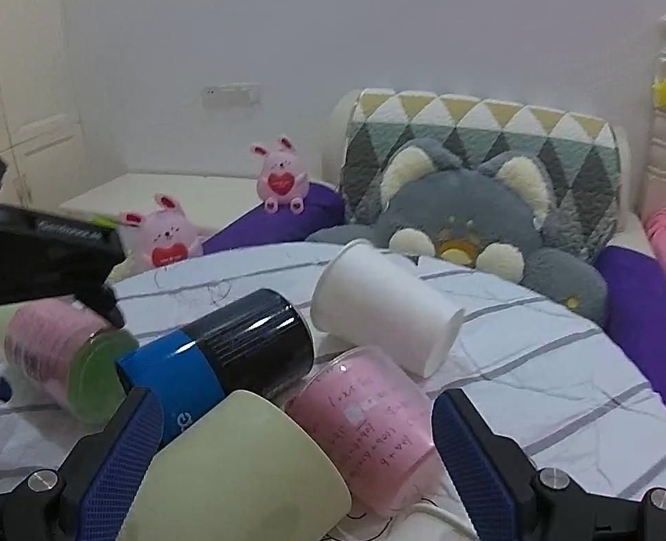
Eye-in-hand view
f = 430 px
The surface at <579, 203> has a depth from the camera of 79cm.
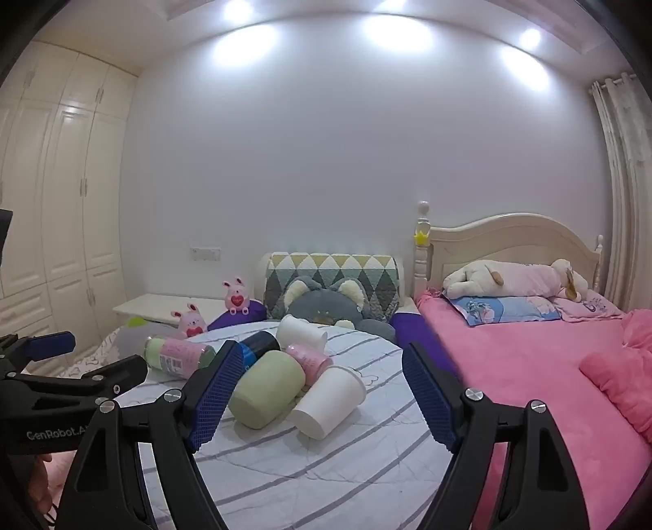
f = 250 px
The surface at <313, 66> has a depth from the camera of 110cm.
